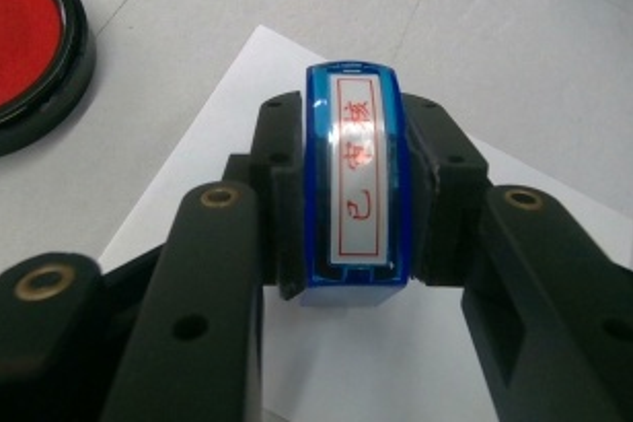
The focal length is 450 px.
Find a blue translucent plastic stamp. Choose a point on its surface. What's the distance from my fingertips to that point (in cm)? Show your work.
Where the fingertips would meet: pixel (336, 155), depth ≈ 10.8 cm
Blue translucent plastic stamp: pixel (356, 178), depth ≈ 8.9 cm
Ahead = object depth - fingertip depth = 8.9 - 10.8 = -1.9 cm
Right of the fingertips ≈ 0.3 cm
Down from the fingertips ≈ 0.5 cm
Distance = √(ahead² + right² + down²) = √((-1.9)² + 0.3² + 0.5²) = 2.0 cm
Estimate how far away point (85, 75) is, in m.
0.14
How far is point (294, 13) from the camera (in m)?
0.16
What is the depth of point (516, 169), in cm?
15.5
